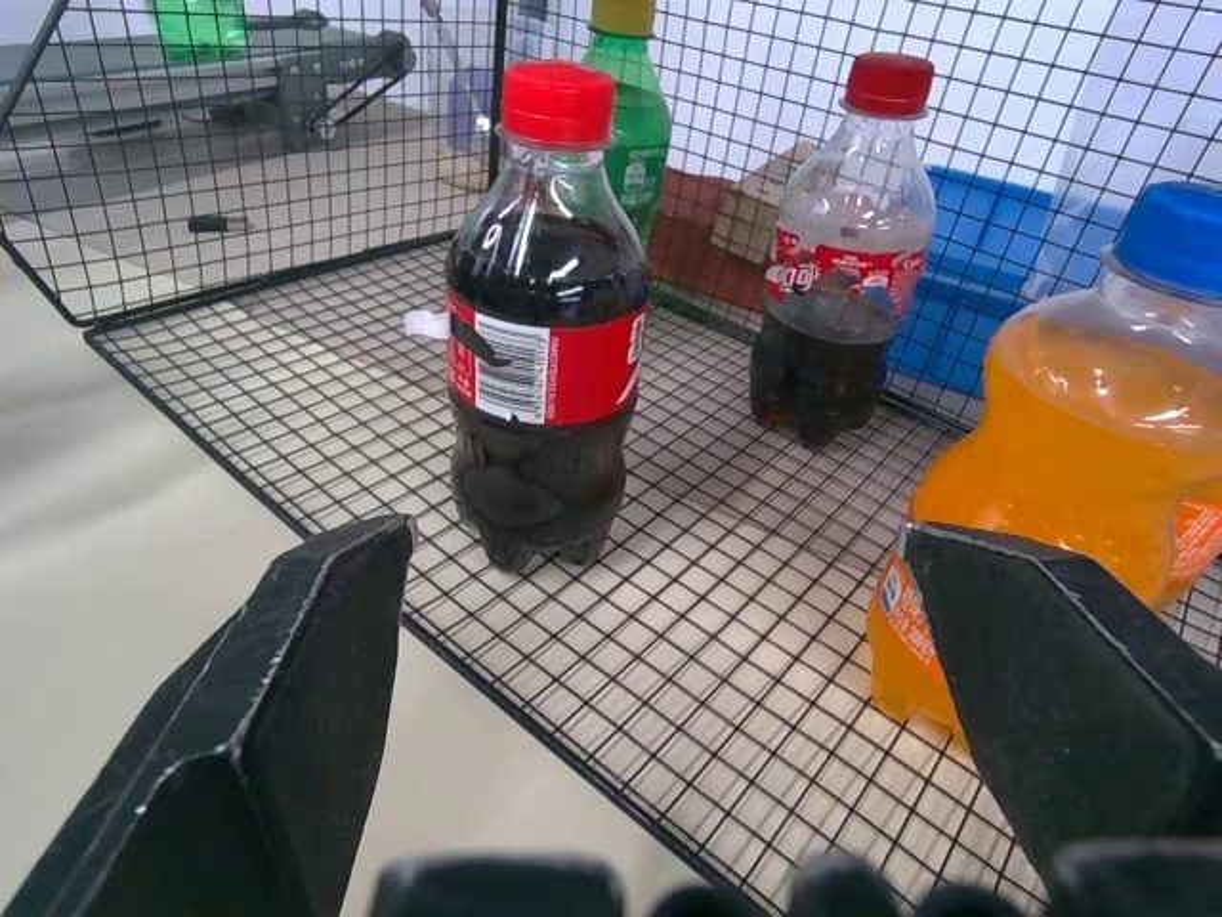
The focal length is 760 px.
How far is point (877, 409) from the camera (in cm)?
38.3
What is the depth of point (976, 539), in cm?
8.7
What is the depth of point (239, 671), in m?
0.061
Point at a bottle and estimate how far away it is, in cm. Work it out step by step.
Location: (854, 224)
Opposite edges: (808, 443), (890, 54)
Span in pixels = sqrt((890 - 808)**2 + (443 - 54)**2) = 398 px
Real span ~ 15.9 cm
Distance = focal length * real span / span in pixels = 760 * 15.9 / 398 = 30.4 cm
